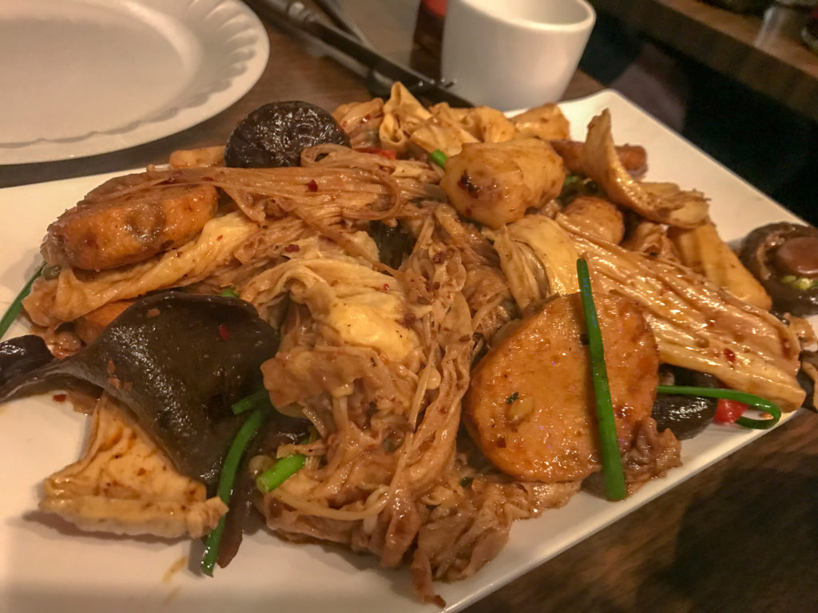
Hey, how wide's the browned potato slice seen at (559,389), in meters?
0.06 meters.
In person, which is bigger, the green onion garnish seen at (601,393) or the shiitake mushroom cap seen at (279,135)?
The green onion garnish.
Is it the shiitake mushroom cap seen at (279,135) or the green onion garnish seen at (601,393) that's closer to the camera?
The green onion garnish.
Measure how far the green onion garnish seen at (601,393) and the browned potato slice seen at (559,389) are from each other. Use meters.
0.01 meters.
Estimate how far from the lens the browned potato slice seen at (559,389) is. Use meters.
0.20 meters.
